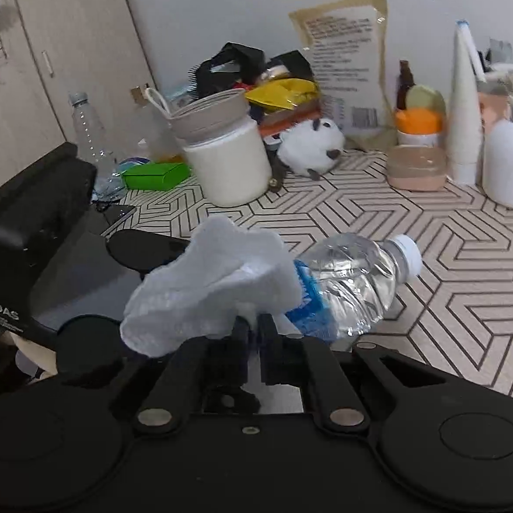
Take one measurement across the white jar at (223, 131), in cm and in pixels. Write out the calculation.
Real size ~ 9.4 cm
Edge pixels: (183, 155), (250, 116)
Apparent size = sqrt((250 - 183)**2 + (155 - 116)**2) = 78 px
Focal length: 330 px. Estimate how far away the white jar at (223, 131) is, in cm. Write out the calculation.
Distance from the camera = focal length * real size / apparent size = 330 * 9.4 / 78 = 39.8 cm
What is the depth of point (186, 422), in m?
0.06
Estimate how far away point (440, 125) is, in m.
0.35
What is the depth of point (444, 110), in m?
0.37
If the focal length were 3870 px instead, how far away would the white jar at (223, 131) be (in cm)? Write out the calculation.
Distance from the camera = focal length * real size / apparent size = 3870 * 9.4 / 78 = 466.4 cm
